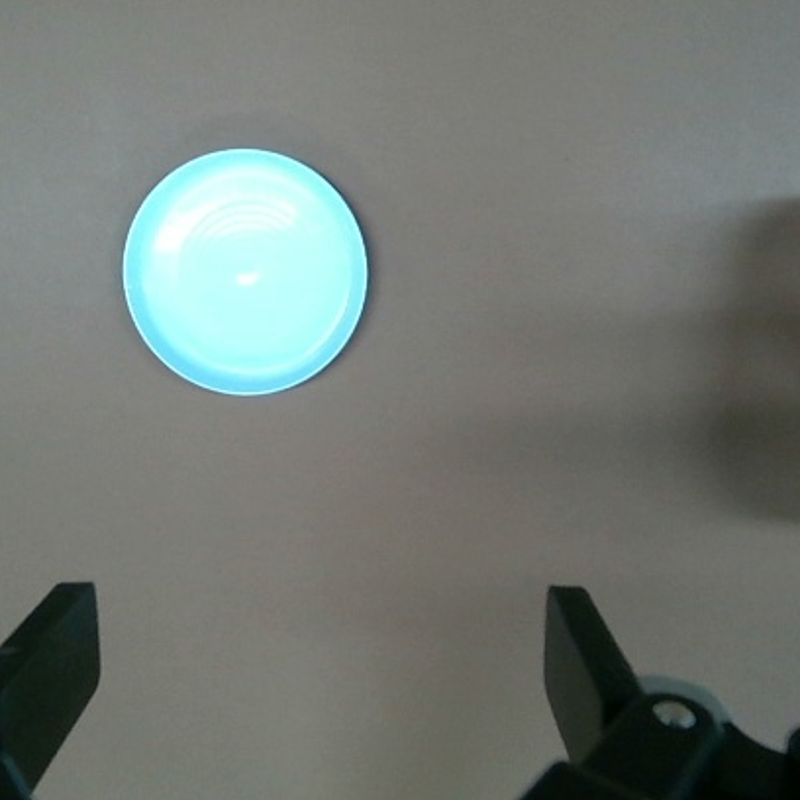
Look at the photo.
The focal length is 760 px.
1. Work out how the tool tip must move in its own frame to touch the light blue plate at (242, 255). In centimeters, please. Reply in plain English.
Seen from the gripper's frame, the fingertips reach the light blue plate at (242, 255) by moving 8.8 centimeters to the left, 9.1 centimeters up and 43.0 centimeters forward.
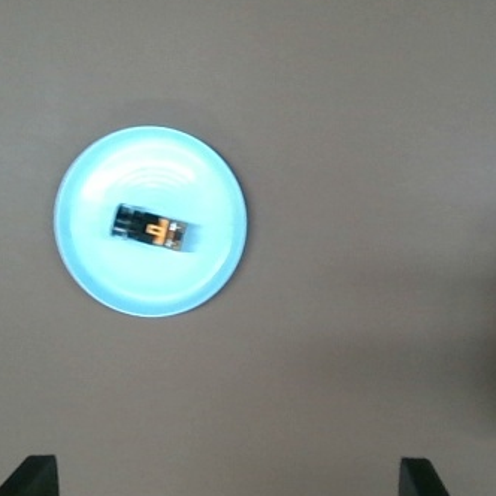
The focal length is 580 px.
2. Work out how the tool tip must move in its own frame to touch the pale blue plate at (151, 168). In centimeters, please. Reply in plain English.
Seen from the gripper's frame, the fingertips reach the pale blue plate at (151, 168) by moving 10.2 centimeters to the left, 12.7 centimeters up and 41.8 centimeters forward.
